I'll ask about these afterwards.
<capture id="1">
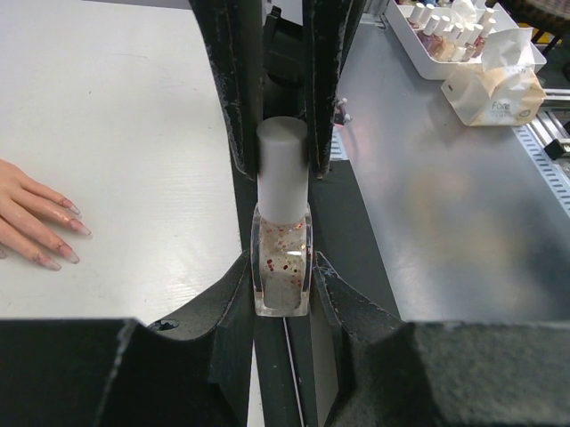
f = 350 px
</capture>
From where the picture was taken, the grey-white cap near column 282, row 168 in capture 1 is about 103 mm away.
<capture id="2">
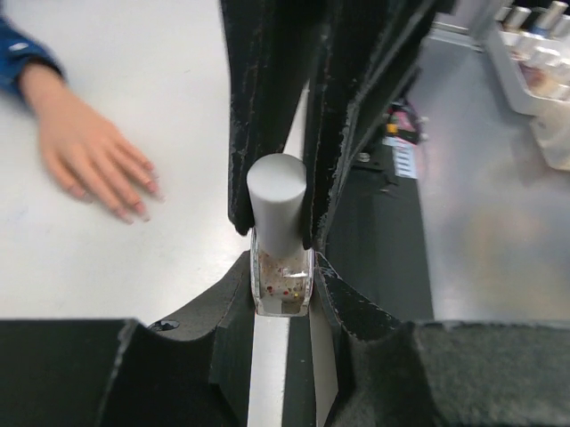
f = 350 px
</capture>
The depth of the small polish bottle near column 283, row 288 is 118 mm.
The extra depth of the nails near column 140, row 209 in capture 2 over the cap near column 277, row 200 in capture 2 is 302 mm.
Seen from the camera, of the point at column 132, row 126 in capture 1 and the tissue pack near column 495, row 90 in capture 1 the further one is the tissue pack near column 495, row 90 in capture 1.
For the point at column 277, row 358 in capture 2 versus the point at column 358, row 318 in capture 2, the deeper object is the point at column 277, row 358 in capture 2.
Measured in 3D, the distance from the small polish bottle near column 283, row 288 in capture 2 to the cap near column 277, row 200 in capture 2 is 41 mm.
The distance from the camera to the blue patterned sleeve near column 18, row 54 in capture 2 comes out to 401 mm.
